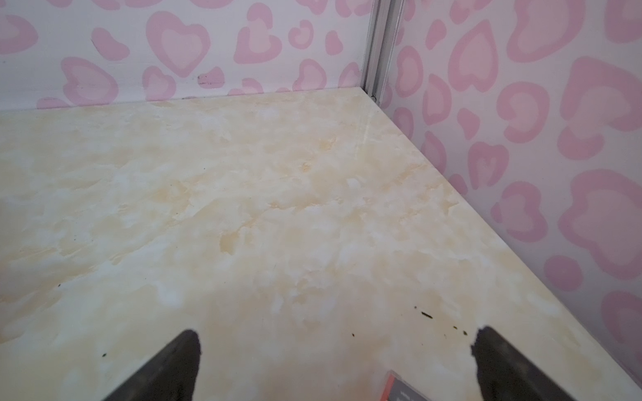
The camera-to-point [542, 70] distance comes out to 0.249 m.
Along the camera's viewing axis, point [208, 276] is 0.212 m out.
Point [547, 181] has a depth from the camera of 0.267 m.
